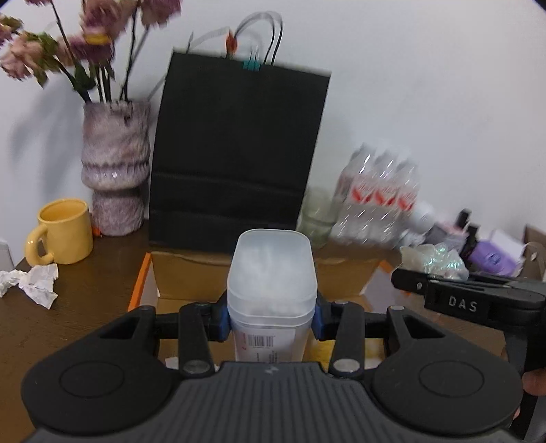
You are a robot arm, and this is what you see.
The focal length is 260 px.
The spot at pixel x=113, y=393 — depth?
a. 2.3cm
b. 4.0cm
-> b
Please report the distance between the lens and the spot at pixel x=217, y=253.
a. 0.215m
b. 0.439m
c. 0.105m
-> b
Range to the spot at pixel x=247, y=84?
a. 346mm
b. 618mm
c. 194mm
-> a
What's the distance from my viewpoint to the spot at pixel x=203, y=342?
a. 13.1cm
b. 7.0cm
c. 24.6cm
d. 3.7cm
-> b
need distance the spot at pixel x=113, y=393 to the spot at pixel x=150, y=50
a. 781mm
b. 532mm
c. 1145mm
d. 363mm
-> b
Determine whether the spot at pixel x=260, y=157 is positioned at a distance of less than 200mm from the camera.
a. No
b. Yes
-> a
